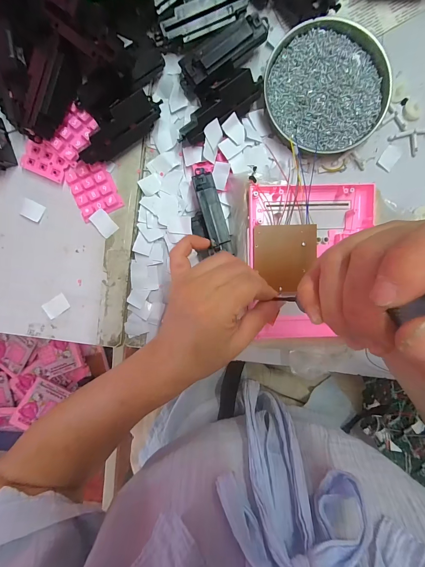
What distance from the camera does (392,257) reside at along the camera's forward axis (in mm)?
97

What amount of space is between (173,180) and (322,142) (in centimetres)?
17.7

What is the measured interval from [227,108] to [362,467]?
0.37 meters

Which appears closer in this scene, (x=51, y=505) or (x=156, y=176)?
(x=51, y=505)

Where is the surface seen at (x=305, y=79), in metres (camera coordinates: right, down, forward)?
(0.103, -0.226, 0.296)

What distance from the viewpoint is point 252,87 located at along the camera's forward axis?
0.29m

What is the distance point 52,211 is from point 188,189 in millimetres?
161

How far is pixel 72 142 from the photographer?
291 millimetres

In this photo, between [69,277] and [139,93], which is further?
[69,277]

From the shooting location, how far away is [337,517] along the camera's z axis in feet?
0.66

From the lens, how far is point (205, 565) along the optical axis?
0.17 meters

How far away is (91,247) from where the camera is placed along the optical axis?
0.31 metres

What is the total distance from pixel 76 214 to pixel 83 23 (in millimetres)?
172

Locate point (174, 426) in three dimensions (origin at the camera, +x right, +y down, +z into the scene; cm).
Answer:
(-5.2, 19.6, 36.6)

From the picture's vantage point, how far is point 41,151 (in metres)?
0.30

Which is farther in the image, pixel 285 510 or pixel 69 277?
pixel 69 277

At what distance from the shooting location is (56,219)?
0.31 metres

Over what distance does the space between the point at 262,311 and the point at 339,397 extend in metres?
0.25

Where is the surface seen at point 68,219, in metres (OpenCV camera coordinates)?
(-0.167, -0.074, 0.311)

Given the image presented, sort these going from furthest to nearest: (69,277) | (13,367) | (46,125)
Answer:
(13,367) > (69,277) > (46,125)

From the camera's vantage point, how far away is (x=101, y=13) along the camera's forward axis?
0.772 ft

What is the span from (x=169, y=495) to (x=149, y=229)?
260mm

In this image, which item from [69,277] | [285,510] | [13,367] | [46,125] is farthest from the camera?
[13,367]
